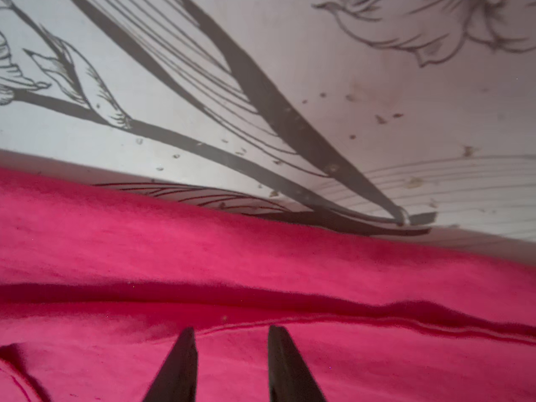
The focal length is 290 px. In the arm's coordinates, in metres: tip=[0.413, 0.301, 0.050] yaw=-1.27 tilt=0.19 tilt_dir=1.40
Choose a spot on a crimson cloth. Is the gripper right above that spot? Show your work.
Crimson cloth: pixel (19, 290)
Where the gripper would land: (249, 278)
Error right in the picture: about -0.128 m
Error up in the picture: about -0.028 m
Picture right, in the arm's axes = (cos(yaw), sin(yaw)) = (cos(-1.27), sin(-1.27)) = (0.296, -0.955)
Picture up, in the arm's axes = (-sin(yaw), cos(yaw)) = (0.955, 0.296)
Move = error right * picture right + error up * picture up = -0.128 * (0.296, -0.955) + (-0.028) * (0.955, 0.296) = (-0.065, 0.114) m
Target = tip + move = (0.413, 0.301) + (-0.065, 0.114) = (0.348, 0.415) m
Distance to move = sqrt((-0.065)^2 + 0.114^2) = 0.131 m
Lined up (within 0.02 m)? 0.131 >= 0.02, so no
